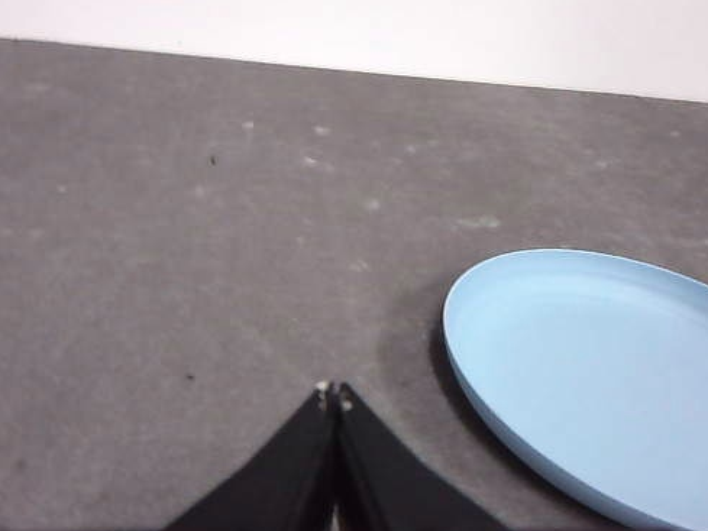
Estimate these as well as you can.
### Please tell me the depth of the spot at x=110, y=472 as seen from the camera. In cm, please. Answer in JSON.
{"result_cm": 24.8}

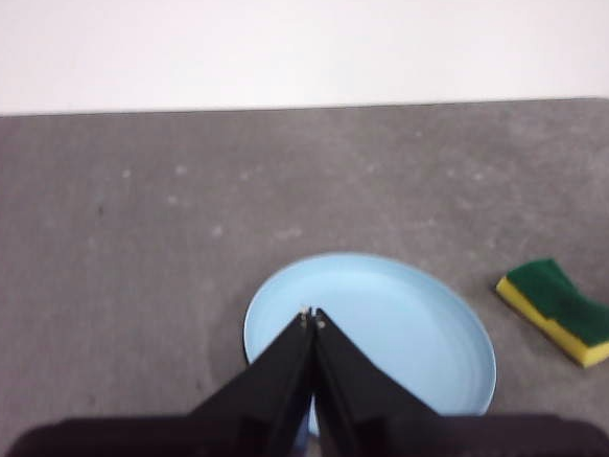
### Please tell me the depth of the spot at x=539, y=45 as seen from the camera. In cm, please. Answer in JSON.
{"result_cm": 90.6}

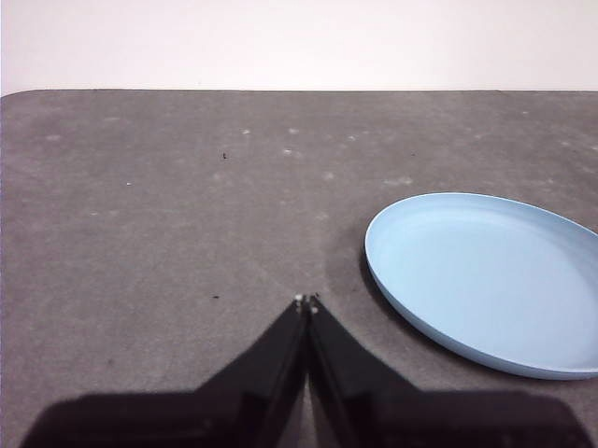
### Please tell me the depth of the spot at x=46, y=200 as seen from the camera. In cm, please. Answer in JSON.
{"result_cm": 40.2}

